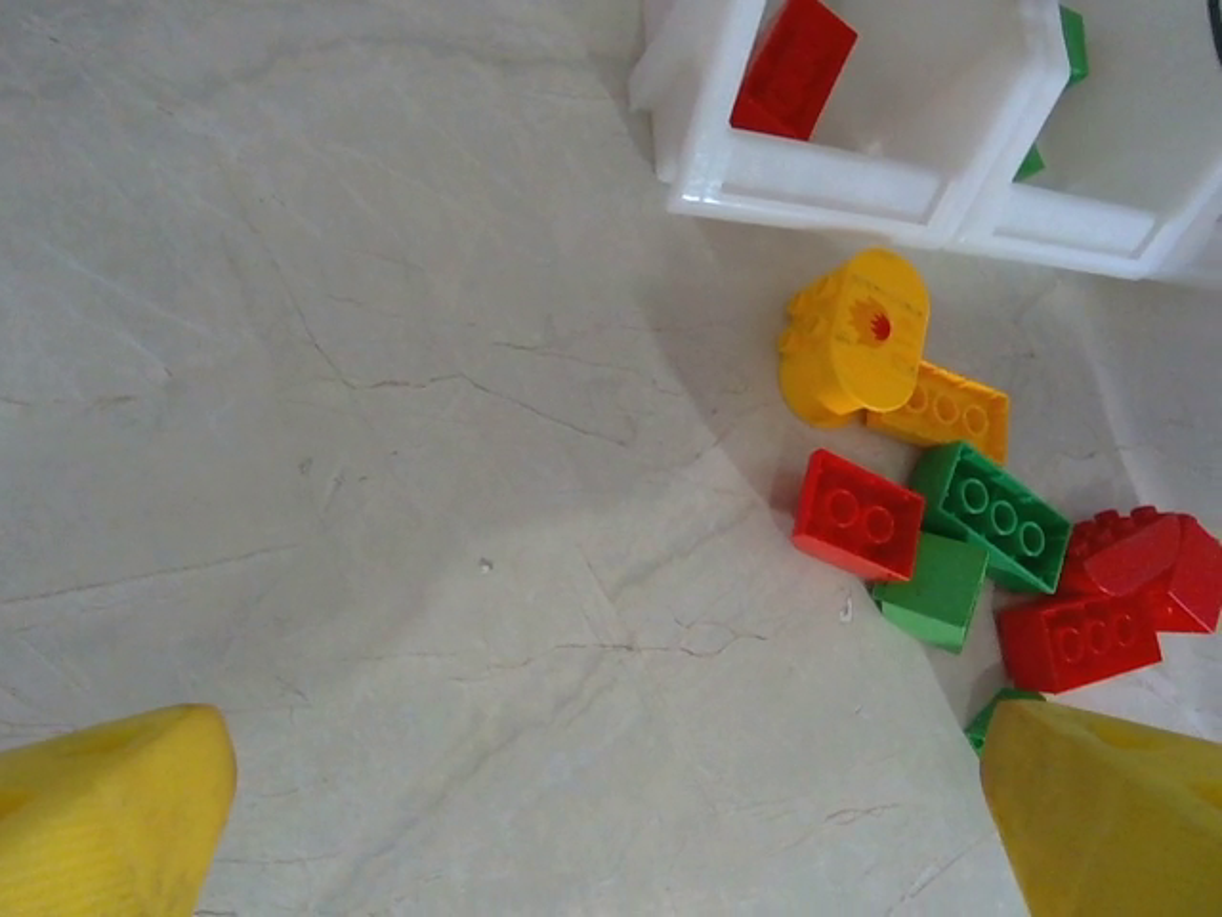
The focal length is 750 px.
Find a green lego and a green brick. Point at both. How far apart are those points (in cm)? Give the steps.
Green lego: at (978, 505), depth ~ 28.4 cm
Green brick: at (930, 606), depth ~ 26.3 cm
Difference in the image plane ~ 4.4 cm
Depth difference = 28.4 - 26.3 = 2.1 cm
Straight-line distance = sqrt(difference in the image plane**2 + depth difference**2) = sqrt(4.4**2 + 2.1**2) = 4.9 cm
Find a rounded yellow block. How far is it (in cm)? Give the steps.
Position in the image: (850, 344)
Opposite edges: (854, 256), (854, 413)
Span in pixels = 413 - 256 = 157 px
Real span ~ 5.7 cm
Distance from the camera = focal length * real span / span in pixels = 750 * 5.7 / 157 = 27.2 cm
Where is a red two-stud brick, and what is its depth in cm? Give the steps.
Position in the image: (860, 520)
Opposite edges: (840, 565), (878, 476)
Span in pixels = sqrt((878 - 840)**2 + (565 - 476)**2) = 97 px
Real span ~ 3.5 cm
Distance from the camera = focal length * real span / span in pixels = 750 * 3.5 / 97 = 27.1 cm
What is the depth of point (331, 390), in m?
0.223
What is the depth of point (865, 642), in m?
0.278
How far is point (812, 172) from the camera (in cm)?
25.3
